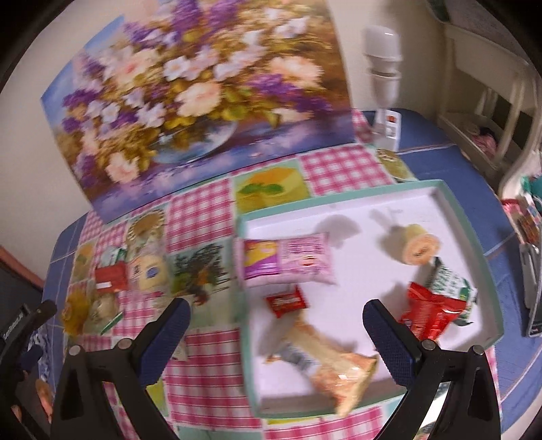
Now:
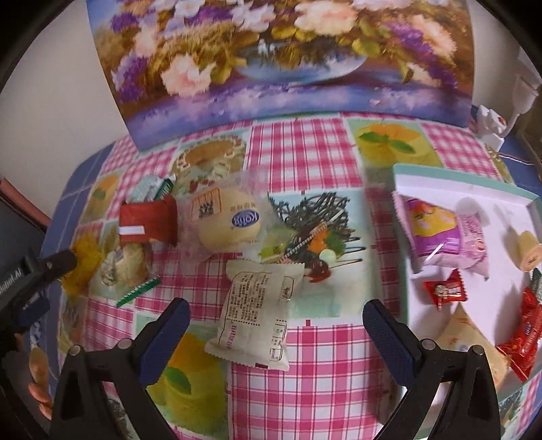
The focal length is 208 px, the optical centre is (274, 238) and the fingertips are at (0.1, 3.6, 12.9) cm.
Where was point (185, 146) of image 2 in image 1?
[133, 219]
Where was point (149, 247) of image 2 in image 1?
[117, 295]
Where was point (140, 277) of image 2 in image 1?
[113, 315]
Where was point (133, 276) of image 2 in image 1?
[108, 315]
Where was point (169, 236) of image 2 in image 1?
[125, 286]
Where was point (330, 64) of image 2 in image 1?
[211, 138]
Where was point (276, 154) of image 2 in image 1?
[183, 220]
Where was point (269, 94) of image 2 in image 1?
[177, 172]
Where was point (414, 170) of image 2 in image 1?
[263, 213]
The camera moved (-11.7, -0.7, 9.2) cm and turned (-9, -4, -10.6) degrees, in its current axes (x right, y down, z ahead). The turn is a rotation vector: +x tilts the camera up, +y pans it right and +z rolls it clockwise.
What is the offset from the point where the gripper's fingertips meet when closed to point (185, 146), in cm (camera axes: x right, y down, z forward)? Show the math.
In image 1: (133, 219)
Lens distortion: too large to triangulate
Estimated depth ≈ 27.0 cm
Right of the camera ≈ -13.3 cm
Down from the camera ≈ -13.9 cm
From the fingertips = (right, down, depth) − fingertips = (-13.3, -13.9, 27.0) − (0.1, 3.6, 12.9) = (-13.4, -17.5, 14.1) cm
Between the fingers? no
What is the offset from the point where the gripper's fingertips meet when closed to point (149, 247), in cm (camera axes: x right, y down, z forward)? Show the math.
In image 1: (117, 295)
Lens distortion: too large to triangulate
Estimated depth ≈ 19.8 cm
Right of the camera ≈ -13.6 cm
Down from the camera ≈ 1.0 cm
From the fingertips = (right, down, depth) − fingertips = (-13.6, 1.0, 19.8) − (0.1, 3.6, 12.9) = (-13.7, -2.6, 6.9) cm
Between the fingers? no
